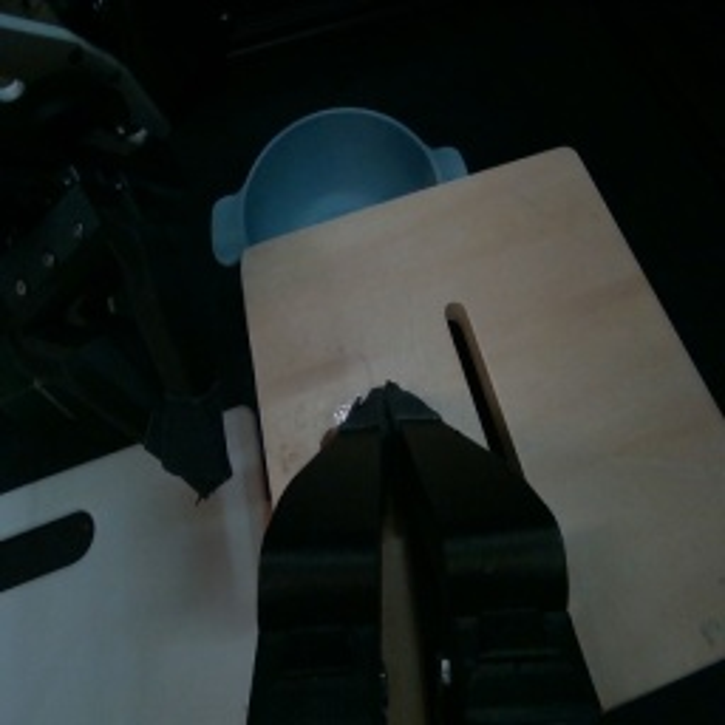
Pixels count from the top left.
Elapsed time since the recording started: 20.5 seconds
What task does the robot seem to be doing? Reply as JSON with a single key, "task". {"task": "handling or reaching for a small item on a wooden board"}
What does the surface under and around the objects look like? Very dark, almost black
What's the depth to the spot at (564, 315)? Around 15.9 cm.
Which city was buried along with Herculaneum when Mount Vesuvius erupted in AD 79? Pompeii was buried in that eruption.
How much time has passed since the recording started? 20.5 seconds have passed since the recording started.
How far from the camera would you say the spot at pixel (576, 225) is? It's 17.3 cm away.
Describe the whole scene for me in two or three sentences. A black gripper reaches over a tan wooden board with a long slot in it, and a small shiny bit shows beside the gripper's tips. A blue bowl with two side handles sits partly behind the board, and a paler board with a slot lies to the left. Part of another dark mechanical arm can be seen on the left, and the lighting is dim.
